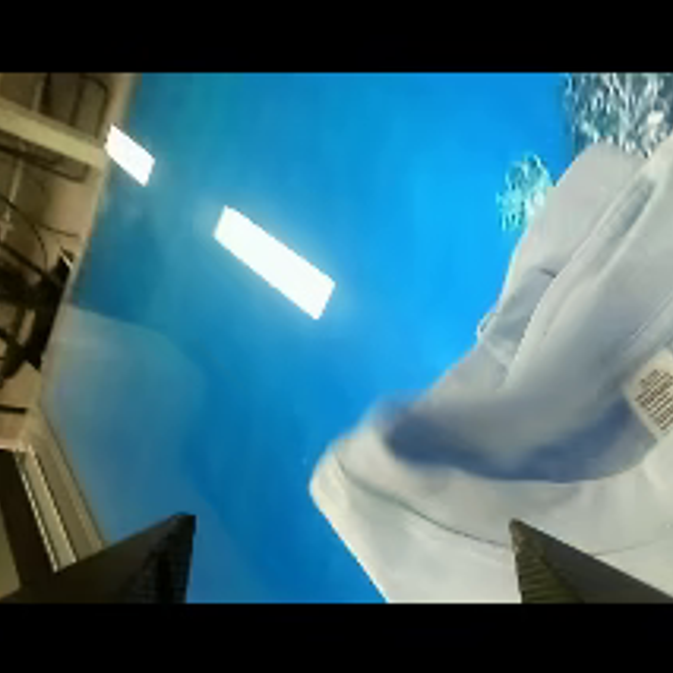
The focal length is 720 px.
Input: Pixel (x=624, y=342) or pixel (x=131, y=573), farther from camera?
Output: pixel (x=624, y=342)
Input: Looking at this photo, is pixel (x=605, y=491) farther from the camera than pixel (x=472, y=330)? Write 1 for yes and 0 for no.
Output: 0
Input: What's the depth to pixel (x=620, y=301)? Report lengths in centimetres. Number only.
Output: 26.7
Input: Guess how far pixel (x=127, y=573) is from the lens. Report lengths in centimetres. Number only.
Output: 12.3
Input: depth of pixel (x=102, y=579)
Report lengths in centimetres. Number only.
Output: 11.8
